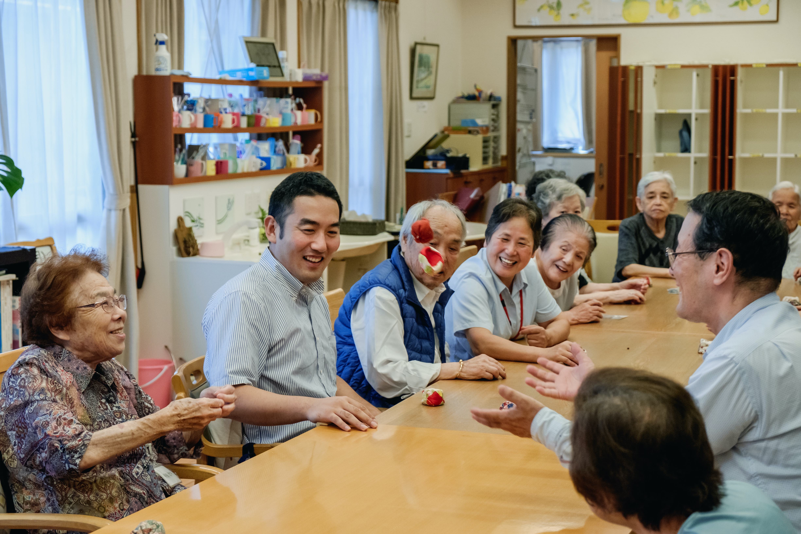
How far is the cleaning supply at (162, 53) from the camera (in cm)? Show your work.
Edge pixels: (163, 32), (162, 75)
True span ≈ 21.4 cm
Span in pixels = √((163 - 162)² + (75 - 32)²) = 43 px
Focal length ≈ 1420 px
Distance = focal length · true span / span in pixels = 1420 · 21.4 / 43 = 706.7 cm
